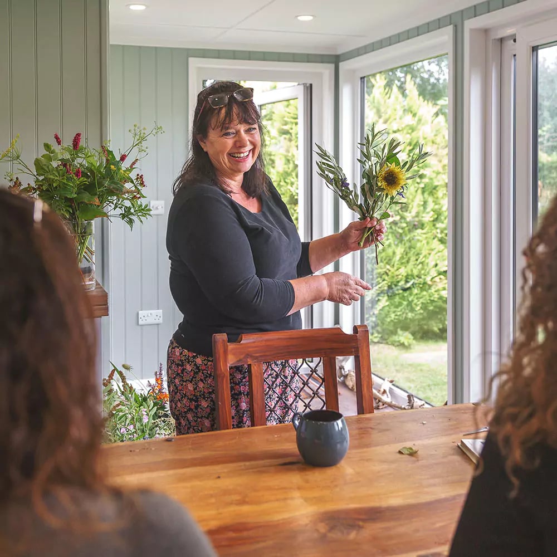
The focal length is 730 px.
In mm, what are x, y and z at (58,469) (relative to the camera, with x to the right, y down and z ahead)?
(-165, 143, 551)

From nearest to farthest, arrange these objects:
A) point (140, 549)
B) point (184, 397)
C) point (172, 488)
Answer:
point (140, 549), point (172, 488), point (184, 397)

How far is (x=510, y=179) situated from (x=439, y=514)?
8.33 ft

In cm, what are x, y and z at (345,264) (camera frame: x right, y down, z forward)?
(45, -9, 487)

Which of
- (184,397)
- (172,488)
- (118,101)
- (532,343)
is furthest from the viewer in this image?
(118,101)

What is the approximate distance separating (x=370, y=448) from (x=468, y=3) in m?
2.63

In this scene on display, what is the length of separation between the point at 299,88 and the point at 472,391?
94.1 inches

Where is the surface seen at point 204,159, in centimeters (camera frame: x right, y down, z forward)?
(-23, -36, 223)

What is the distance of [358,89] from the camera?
4754 millimetres

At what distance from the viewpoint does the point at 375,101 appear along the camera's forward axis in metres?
4.60

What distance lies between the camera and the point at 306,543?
1.10 metres

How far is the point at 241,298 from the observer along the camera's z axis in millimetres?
1990

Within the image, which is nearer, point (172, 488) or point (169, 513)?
point (169, 513)

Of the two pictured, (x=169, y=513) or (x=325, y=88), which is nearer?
(x=169, y=513)

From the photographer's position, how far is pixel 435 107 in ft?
13.1

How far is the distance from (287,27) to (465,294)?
5.96ft

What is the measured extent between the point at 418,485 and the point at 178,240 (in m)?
1.01

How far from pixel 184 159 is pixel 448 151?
1685mm

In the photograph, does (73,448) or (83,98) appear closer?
(73,448)

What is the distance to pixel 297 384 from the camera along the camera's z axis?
7.00ft

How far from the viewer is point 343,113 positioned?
188 inches

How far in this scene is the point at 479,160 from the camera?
3.53m

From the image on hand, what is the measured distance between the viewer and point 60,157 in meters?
2.68
